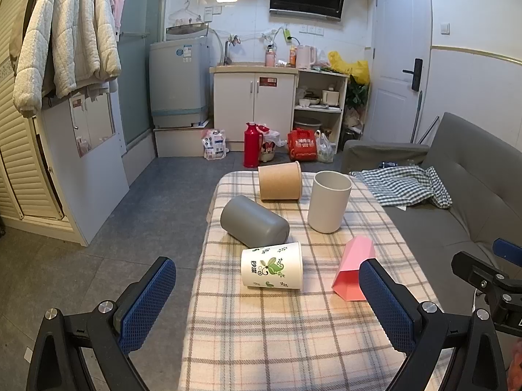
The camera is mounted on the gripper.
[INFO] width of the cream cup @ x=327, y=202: 67 millimetres
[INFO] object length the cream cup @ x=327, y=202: 121 millimetres
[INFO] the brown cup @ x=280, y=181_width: 89 millimetres
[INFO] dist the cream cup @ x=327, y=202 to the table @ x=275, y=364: 270 millimetres
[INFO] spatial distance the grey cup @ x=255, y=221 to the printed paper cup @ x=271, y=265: 84 millimetres
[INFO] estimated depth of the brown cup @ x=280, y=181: 462 millimetres
